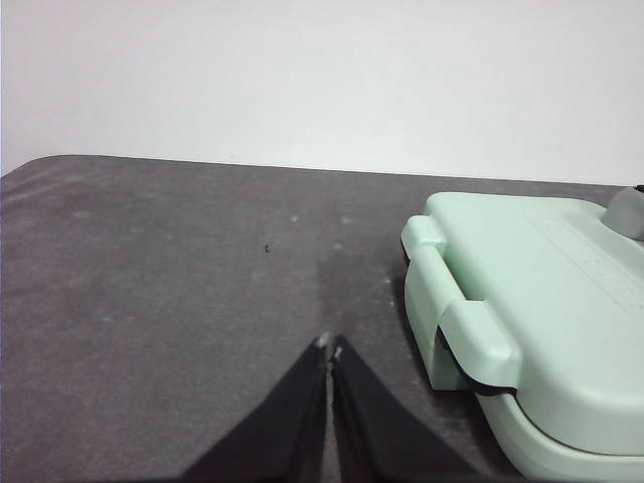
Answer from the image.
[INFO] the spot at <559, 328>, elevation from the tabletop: 8.6 centimeters.
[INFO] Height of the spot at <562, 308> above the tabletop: 8.7 centimeters.
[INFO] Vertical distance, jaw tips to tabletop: 14.1 centimeters.
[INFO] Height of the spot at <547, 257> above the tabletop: 8.7 centimeters.
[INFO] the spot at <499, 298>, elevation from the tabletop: 8.3 centimeters.
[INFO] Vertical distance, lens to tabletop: 22.2 centimeters.
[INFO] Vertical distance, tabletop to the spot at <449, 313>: 7.0 centimeters.
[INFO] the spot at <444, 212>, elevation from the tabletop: 8.5 centimeters.
